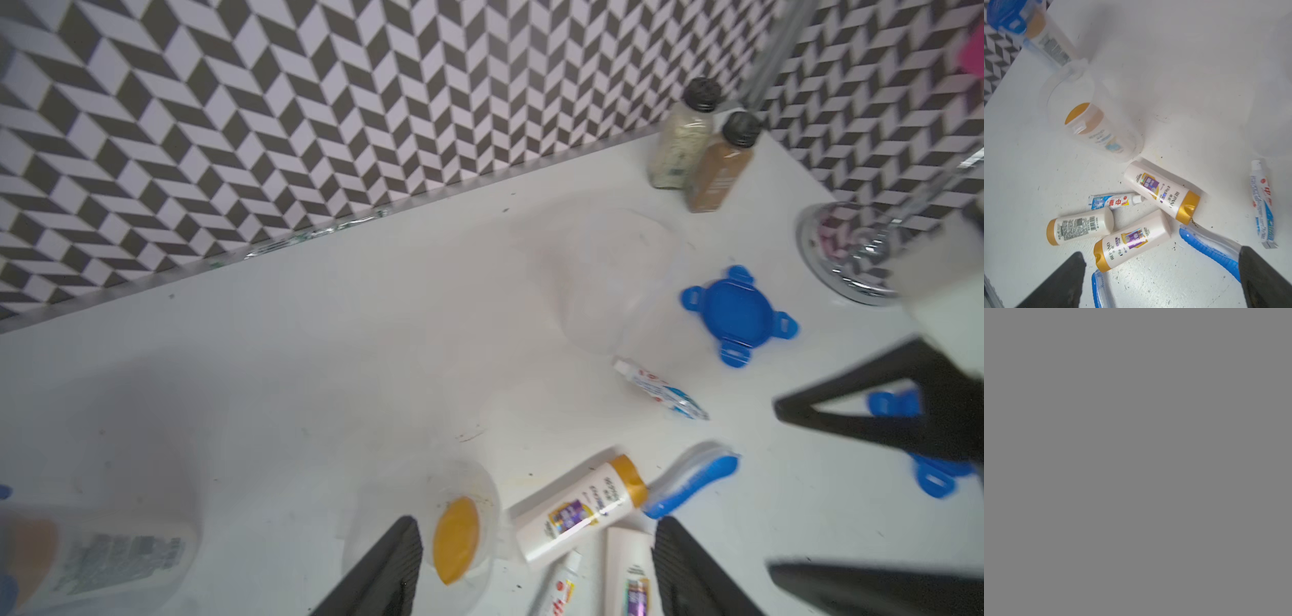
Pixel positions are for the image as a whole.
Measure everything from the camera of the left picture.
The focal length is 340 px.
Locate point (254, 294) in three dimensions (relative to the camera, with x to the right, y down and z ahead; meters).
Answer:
(-0.300, -0.037, 0.383)

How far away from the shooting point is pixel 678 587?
0.07 m

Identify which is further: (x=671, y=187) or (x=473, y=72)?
(x=671, y=187)

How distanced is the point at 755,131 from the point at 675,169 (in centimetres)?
9.2

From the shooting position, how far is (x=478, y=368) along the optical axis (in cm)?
35.9

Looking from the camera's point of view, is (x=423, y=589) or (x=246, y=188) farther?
(x=246, y=188)

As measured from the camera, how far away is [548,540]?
0.28 meters

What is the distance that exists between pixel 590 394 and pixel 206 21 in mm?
440

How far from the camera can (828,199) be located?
498mm

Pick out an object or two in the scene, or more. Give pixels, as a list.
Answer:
- open clear cup (405, 491)

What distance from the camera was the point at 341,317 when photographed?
1.234ft

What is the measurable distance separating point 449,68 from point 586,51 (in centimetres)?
17.7

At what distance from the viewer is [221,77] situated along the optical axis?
302 millimetres

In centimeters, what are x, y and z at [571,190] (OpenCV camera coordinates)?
(6.8, -18.0, 47.6)

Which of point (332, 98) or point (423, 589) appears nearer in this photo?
point (423, 589)

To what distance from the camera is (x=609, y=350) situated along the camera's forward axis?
36.5 cm

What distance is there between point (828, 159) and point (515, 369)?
0.61 m

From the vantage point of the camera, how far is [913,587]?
0.367ft
